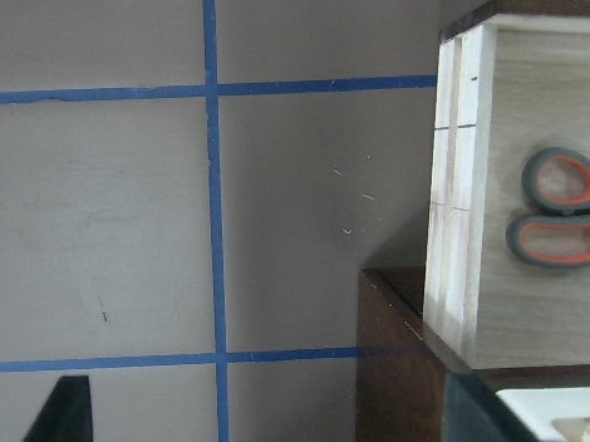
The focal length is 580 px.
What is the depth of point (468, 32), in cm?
36.7
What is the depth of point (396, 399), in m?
0.430
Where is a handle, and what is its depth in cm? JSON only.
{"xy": [555, 242], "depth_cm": 39.7}
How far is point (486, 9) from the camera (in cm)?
35.0
